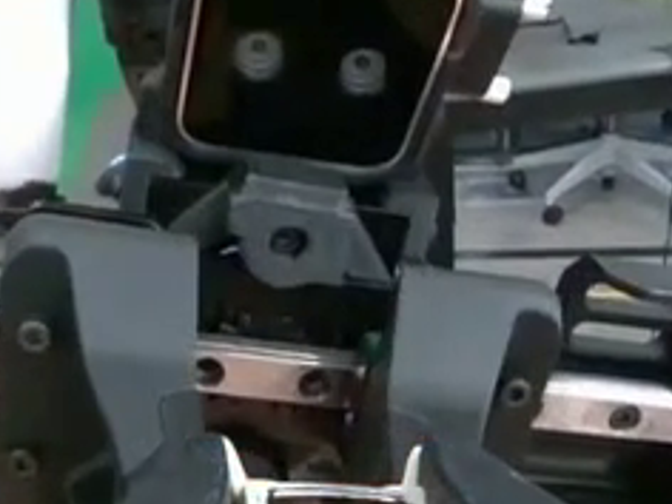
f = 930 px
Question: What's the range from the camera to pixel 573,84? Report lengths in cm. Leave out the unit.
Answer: 105

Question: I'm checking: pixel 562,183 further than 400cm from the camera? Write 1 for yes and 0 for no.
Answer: 0

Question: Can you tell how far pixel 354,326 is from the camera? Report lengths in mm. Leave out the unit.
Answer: 176

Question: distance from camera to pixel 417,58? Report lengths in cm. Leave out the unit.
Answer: 17

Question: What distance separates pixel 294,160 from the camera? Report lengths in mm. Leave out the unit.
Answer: 178

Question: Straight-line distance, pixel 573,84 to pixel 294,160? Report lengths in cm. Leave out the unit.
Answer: 93

